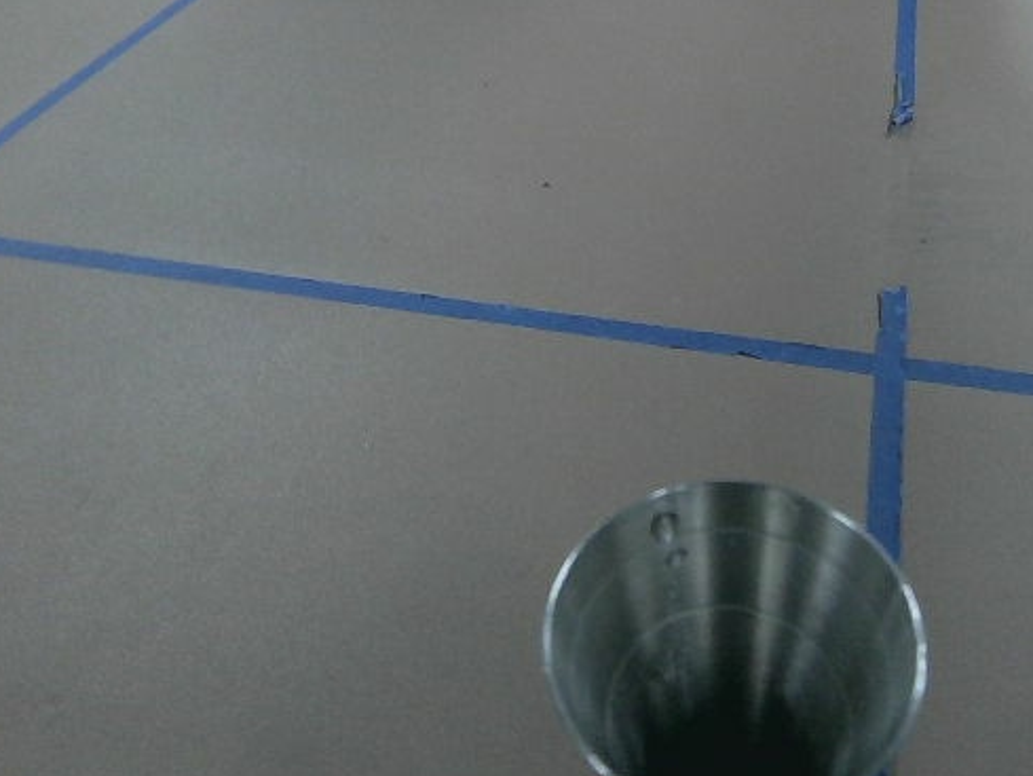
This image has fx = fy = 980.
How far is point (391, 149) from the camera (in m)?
0.440
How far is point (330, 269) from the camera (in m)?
0.374
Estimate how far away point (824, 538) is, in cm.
13.9
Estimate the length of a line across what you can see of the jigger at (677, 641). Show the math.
Real size ≈ 4.8 cm
Opposite edges: (543, 641), (924, 641)
Size in the image = 924 - 543 = 381 px
